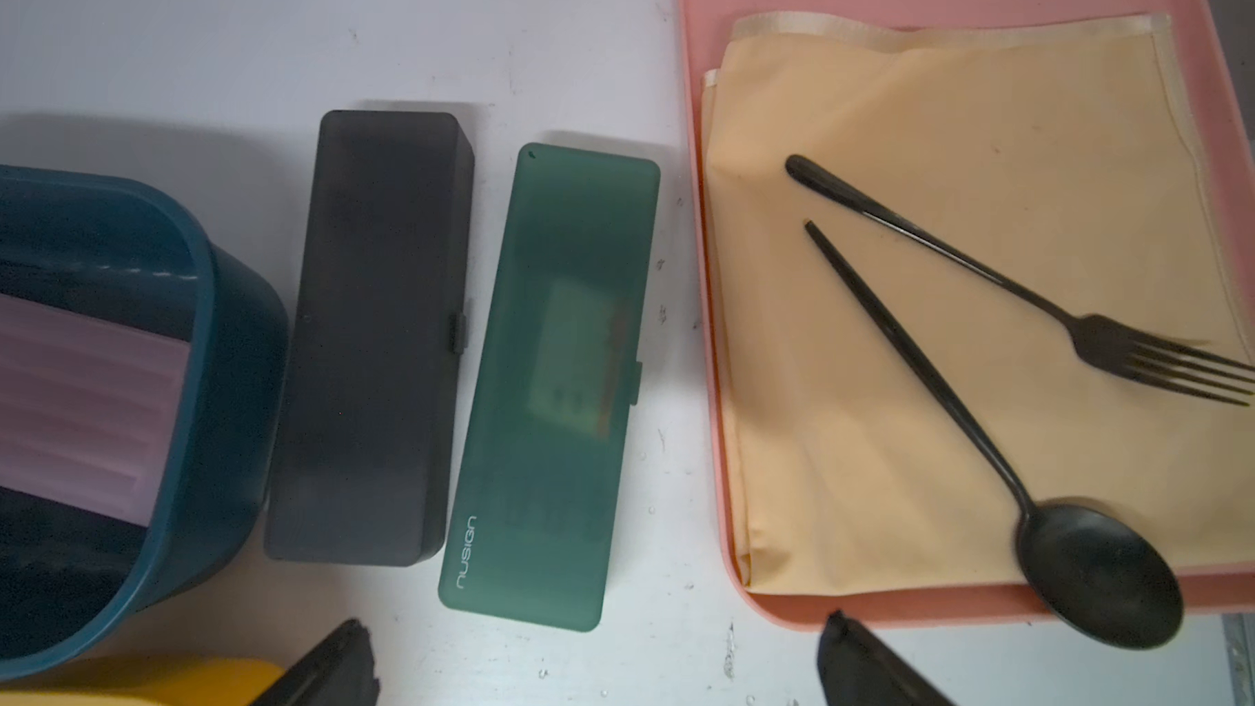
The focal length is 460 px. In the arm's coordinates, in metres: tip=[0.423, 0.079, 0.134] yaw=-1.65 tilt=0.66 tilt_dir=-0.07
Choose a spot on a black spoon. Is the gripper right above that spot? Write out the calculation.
Black spoon: pixel (1091, 569)
Where the gripper would land: (598, 559)
Error right in the image: about 0.203 m
Error up in the image: about -0.003 m
Image right, in the arm's axes = (cos(yaw), sin(yaw)) = (cos(-1.65), sin(-1.65)) = (-0.079, -0.997)
Image up, in the arm's axes = (-sin(yaw), cos(yaw)) = (0.997, -0.079)
Move = error right * image right + error up * image up = 0.203 * (-0.079, -0.997) + (-0.003) * (0.997, -0.079) = (-0.019, -0.202) m
Goal = tip + move = (0.423, 0.079) + (-0.019, -0.202) = (0.404, -0.123) m
Length of the move = sqrt((-0.019)^2 + (-0.202)^2) = 0.203 m
Lined up (within 0.02 m)? 0.203 >= 0.02, so no
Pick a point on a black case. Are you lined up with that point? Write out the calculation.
Black case: pixel (368, 334)
Where the gripper would land: (598, 559)
Error right in the image: about -0.104 m
Error up in the image: about 0.089 m
Image right, in the arm's axes = (cos(yaw), sin(yaw)) = (cos(-1.65), sin(-1.65)) = (-0.079, -0.997)
Image up, in the arm's axes = (-sin(yaw), cos(yaw)) = (0.997, -0.079)
Move = error right * image right + error up * image up = -0.104 * (-0.079, -0.997) + 0.089 * (0.997, -0.079) = (0.097, 0.097) m
Goal = tip + move = (0.423, 0.079) + (0.097, 0.097) = (0.520, 0.176) m
Length of the move = sqrt(0.097^2 + 0.097^2) = 0.137 m
Lined up (within 0.02 m)? 0.137 >= 0.02, so no
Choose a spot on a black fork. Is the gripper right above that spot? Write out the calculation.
Black fork: pixel (1105, 343)
Where the gripper would land: (598, 559)
Error right in the image: about 0.239 m
Error up in the image: about 0.090 m
Image right, in the arm's axes = (cos(yaw), sin(yaw)) = (cos(-1.65), sin(-1.65)) = (-0.079, -0.997)
Image up, in the arm's axes = (-sin(yaw), cos(yaw)) = (0.997, -0.079)
Move = error right * image right + error up * image up = 0.239 * (-0.079, -0.997) + 0.090 * (0.997, -0.079) = (0.071, -0.245) m
Goal = tip + move = (0.423, 0.079) + (0.071, -0.245) = (0.494, -0.166) m
Length of the move = sqrt(0.071^2 + (-0.245)^2) = 0.255 m
Lined up (within 0.02 m)? 0.255 >= 0.02, so no
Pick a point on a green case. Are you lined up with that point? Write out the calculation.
Green case: pixel (555, 384)
Where the gripper would land: (598, 559)
Error right in the image: about -0.019 m
Error up in the image: about 0.069 m
Image right, in the arm's axes = (cos(yaw), sin(yaw)) = (cos(-1.65), sin(-1.65)) = (-0.079, -0.997)
Image up, in the arm's axes = (-sin(yaw), cos(yaw)) = (0.997, -0.079)
Move = error right * image right + error up * image up = -0.019 * (-0.079, -0.997) + 0.069 * (0.997, -0.079) = (0.070, 0.013) m
Goal = tip + move = (0.423, 0.079) + (0.070, 0.013) = (0.493, 0.092) m
Length of the move = sqrt(0.070^2 + 0.013^2) = 0.071 m
Lined up (within 0.02 m)? 0.071 >= 0.02, so no
